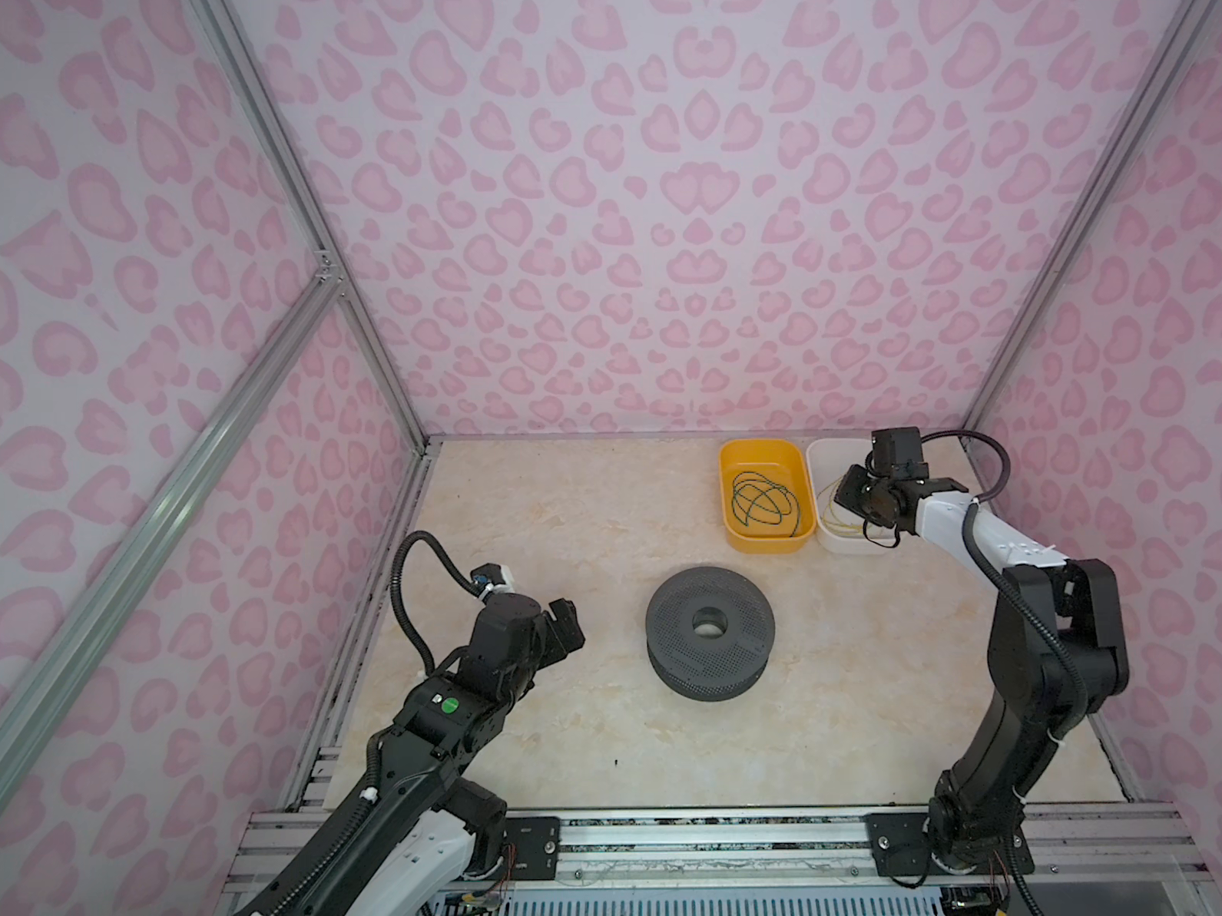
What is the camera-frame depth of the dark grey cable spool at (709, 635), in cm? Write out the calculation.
Opposite edges: (643, 635), (775, 635)
Real size ~ 20.1 cm
Size in pixels = 775 - 643 = 132 px
Focal length ~ 570 px
Depth = focal length * real size / size in pixels = 570 * 20.1 / 132 = 86.8 cm
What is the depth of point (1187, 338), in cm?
75.6
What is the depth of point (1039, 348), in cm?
104.3
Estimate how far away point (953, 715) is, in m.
0.857
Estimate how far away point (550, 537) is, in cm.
107.8
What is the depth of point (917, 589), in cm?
100.4
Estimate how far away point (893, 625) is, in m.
0.956
